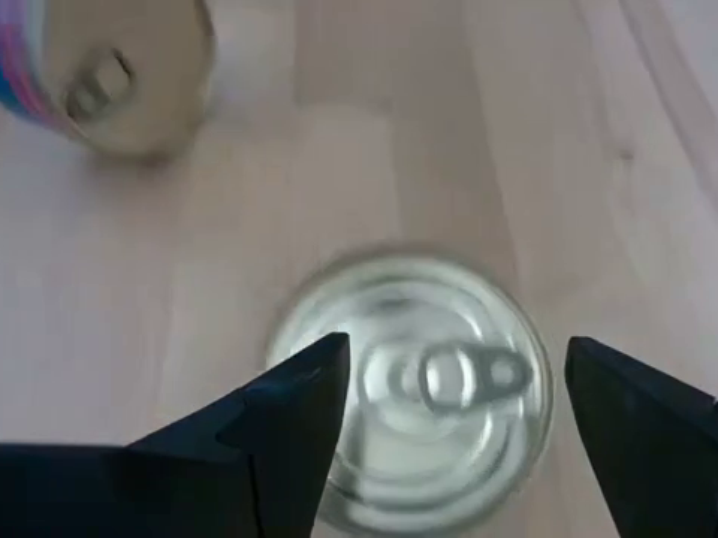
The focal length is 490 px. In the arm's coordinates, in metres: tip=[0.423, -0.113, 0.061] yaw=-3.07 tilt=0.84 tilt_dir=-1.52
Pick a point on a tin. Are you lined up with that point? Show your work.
Tin: pixel (96, 66)
Where the gripper would land if lowered straight down: (440, 421)
Offset right in the image ≈ -0.126 m
Offset up in the image ≈ 0.117 m
Image right, in the arm's axes = (cos(yaw), sin(yaw)) = (cos(-3.07), sin(-3.07)) = (-0.997, -0.072)
Image up, in the arm's axes = (-sin(yaw), cos(yaw)) = (0.072, -0.997)
Move = offset right * image right + offset up * image up = -0.126 * (-0.997, -0.072) + 0.117 * (0.072, -0.997) = (0.134, -0.108) m
New position = tip + move = (0.423, -0.113) + (0.134, -0.108) = (0.557, -0.221) m
Length of the move = sqrt(0.134^2 + (-0.108)^2) = 0.172 m
Lined up (within 0.02 m)? 0.172 >= 0.02, so no
